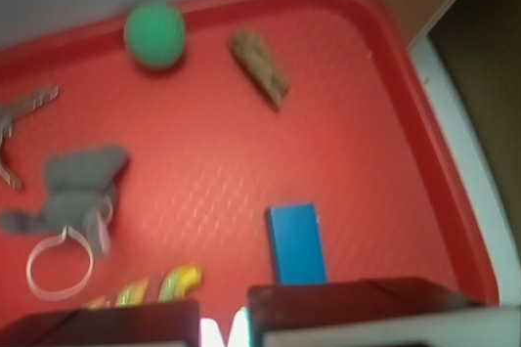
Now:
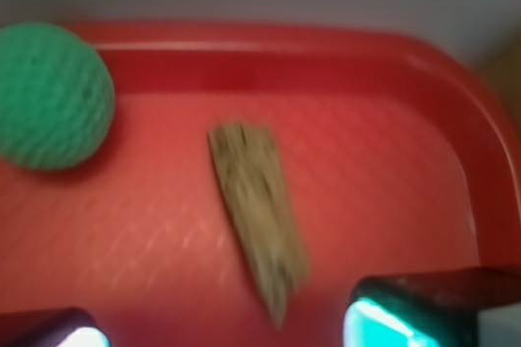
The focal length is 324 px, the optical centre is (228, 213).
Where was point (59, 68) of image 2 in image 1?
[171, 17]
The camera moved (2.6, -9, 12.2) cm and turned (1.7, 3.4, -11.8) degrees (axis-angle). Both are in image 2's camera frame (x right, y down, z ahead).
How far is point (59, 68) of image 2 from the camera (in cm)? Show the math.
In image 1: (171, 17)
Lens distortion: too large to triangulate
Depth by eye ~ 9.2 cm
